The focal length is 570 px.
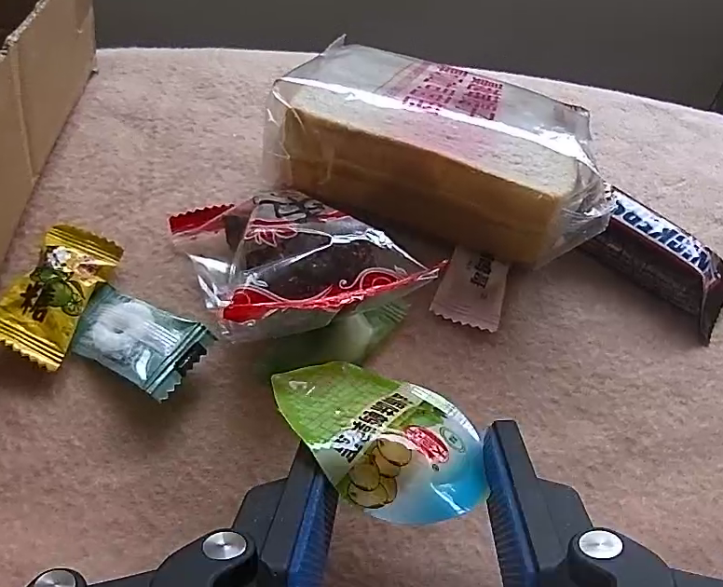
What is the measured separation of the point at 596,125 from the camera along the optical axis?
0.280 m

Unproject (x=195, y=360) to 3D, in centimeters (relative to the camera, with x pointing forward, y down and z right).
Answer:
(14.8, 1.8, -4.4)

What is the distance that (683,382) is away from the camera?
0.578 feet

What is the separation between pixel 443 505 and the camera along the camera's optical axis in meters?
0.103

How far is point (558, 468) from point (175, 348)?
110mm

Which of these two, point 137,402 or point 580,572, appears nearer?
point 580,572

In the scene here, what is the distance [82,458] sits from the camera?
0.130 metres

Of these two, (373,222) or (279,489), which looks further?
(373,222)

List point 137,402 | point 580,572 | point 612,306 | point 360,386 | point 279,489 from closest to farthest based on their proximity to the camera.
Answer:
point 580,572 → point 279,489 → point 360,386 → point 137,402 → point 612,306

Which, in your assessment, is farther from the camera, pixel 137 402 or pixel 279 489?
pixel 137 402

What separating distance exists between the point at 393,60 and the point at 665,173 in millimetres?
155

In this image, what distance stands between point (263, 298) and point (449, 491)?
0.188 ft

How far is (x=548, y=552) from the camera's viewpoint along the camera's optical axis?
76mm

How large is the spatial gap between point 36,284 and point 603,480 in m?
0.175

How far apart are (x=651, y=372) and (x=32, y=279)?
201 millimetres

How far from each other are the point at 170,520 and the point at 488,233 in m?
0.131

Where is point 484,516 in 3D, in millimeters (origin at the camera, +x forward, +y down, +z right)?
(138, 58, 31)

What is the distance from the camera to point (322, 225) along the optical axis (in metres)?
0.145

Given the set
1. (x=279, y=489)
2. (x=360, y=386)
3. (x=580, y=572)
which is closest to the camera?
(x=580, y=572)

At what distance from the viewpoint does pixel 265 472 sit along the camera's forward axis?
0.450 feet

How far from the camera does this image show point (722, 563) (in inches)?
5.14

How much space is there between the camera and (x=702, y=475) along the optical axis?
0.497ft

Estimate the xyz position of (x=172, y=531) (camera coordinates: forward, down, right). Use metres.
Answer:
(0.123, 0.056, -0.046)
